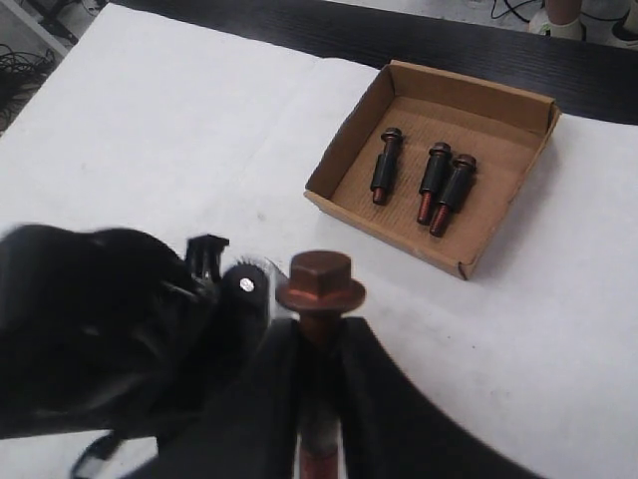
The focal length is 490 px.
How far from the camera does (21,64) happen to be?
1958mm

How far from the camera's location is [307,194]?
425 millimetres

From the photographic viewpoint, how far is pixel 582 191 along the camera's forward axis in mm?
383

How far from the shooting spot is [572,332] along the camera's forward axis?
1.131 feet

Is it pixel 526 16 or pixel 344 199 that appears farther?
pixel 526 16

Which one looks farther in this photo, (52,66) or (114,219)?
(52,66)

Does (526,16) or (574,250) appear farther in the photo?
(526,16)

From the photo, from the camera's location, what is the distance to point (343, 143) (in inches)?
17.72

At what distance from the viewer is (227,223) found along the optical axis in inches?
19.39

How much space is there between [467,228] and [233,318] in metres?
0.27

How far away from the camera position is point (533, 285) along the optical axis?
36.7 cm

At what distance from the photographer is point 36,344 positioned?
0.15 metres

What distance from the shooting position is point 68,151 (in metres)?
0.64

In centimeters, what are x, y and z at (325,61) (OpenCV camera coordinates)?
(0.7, -17.1, 53.8)

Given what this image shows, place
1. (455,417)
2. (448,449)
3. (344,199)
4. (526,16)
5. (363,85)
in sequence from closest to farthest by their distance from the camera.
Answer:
(448,449)
(455,417)
(344,199)
(363,85)
(526,16)

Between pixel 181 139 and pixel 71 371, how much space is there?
1.463 ft

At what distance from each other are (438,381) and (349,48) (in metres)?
0.36

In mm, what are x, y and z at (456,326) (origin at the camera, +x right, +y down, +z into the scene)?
(104, 84, 374)

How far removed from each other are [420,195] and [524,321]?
5.25 inches

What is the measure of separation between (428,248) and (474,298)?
5.6 cm

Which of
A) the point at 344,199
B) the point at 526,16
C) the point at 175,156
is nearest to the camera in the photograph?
the point at 344,199

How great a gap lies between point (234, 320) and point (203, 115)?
43.4cm

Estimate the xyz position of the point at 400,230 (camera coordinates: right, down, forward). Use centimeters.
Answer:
(7.0, 1.1, 42.1)
